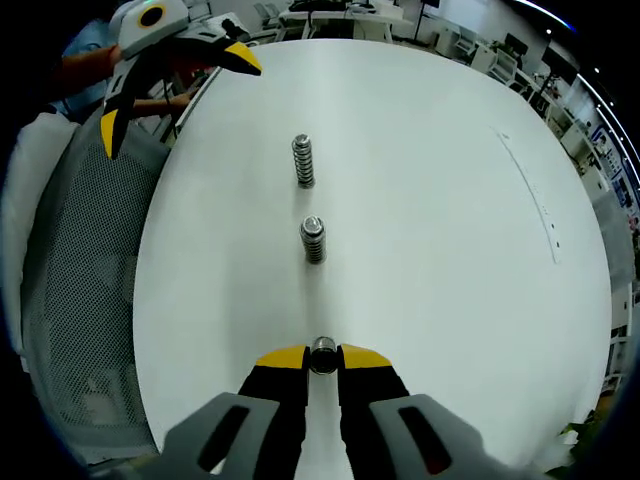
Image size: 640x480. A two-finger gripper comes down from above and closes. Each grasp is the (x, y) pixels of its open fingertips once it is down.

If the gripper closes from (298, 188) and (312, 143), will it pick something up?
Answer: Yes

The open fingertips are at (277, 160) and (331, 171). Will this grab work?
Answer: Yes

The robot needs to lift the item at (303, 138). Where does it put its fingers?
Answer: [[288, 161], [319, 164]]

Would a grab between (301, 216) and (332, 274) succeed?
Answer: Yes

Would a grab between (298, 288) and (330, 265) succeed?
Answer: No

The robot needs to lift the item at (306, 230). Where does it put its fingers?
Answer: [[289, 248], [339, 241]]

